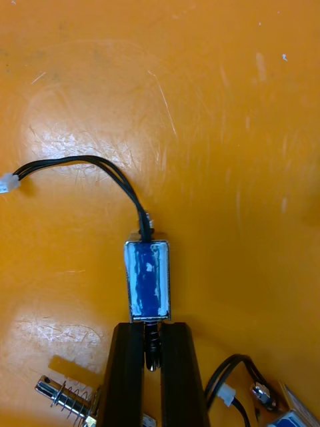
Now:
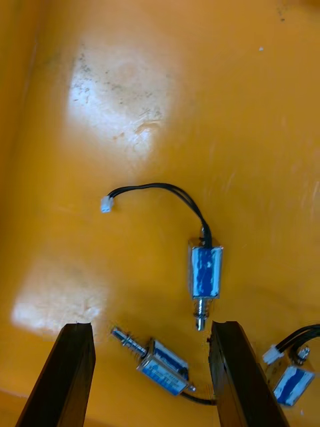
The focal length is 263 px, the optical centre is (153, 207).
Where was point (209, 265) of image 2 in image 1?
[149, 269]
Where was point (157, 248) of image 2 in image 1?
[83, 255]
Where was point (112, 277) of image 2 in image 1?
[30, 304]
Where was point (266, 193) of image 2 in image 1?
[221, 155]
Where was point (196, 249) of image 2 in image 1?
[130, 245]
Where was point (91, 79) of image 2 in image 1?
out of view
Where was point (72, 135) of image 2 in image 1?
out of view
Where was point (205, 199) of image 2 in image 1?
[137, 176]
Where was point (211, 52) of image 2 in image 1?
out of view
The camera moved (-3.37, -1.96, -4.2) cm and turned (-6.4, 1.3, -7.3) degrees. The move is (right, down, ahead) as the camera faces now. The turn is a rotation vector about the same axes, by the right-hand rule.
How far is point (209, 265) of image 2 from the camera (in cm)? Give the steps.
Same point in image 1: (149, 269)
Lens distortion: small
Corrected for the turn = (149, 269) rotated by (6.4, -1.3, 7.3) degrees = (137, 237)
Shift in x = 137 - 209 = -72 px
Pixels from centre = 137 - 153 = -16 px
Depth = (focal length · move right - pixels from centre · move ahead) / shift = (263 · (-3.37) - (-16) · (-4.2)) / (-72) = (-886.31 - 67.2) / (-72) = -953.51 / (-72) = 13.2 cm
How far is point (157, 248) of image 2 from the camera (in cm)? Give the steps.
Same point in image 1: (83, 255)
Lens distortion: small
Corrected for the turn = (83, 255) rotated by (6.4, -1.3, 7.3) degrees = (74, 216)
Shift in x = 74 - 157 = -83 px
Pixels from centre = 74 - 153 = -79 px
Depth = (focal length · move right - pixels from centre · move ahead) / shift = (263 · (-3.37) - (-79) · (-4.2)) / (-83) = (-886.31 - 331.8) / (-83) = -1218.11 / (-83) = 14.7 cm
